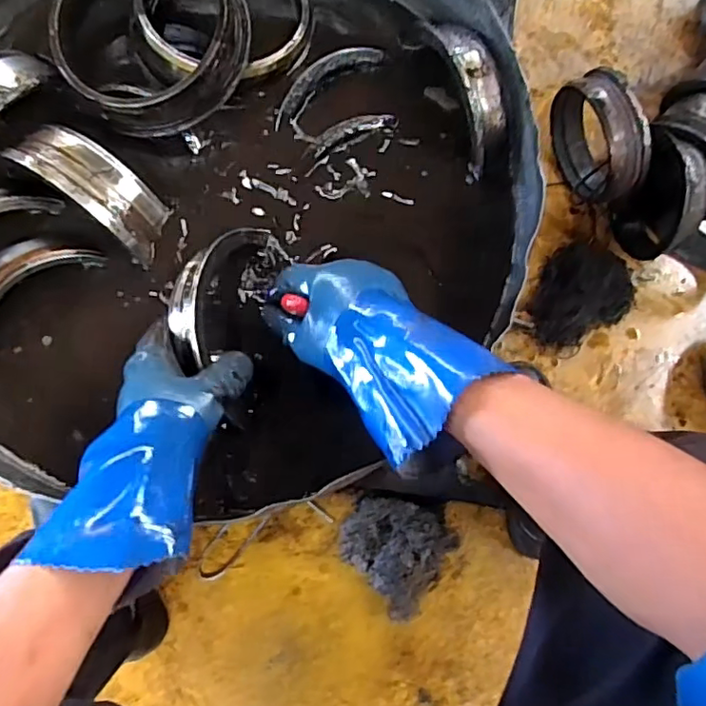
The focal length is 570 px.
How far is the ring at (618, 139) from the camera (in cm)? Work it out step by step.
Endpoints: (600, 67), (600, 205)
Real size ≈ 20.6 cm
Apparent size = 205 - 67 = 138 px
Depth = focal length × real size / apparent size = 570 × 20.6 / 138 = 85.1 cm
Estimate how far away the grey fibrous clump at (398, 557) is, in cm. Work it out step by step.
Endpoints: (439, 507), (379, 594)
Real size ≈ 14.7 cm
Apparent size = √((439 - 379)² + (594 - 507)²) = 106 px
Depth = focal length × real size / apparent size = 570 × 14.7 / 106 = 79.0 cm
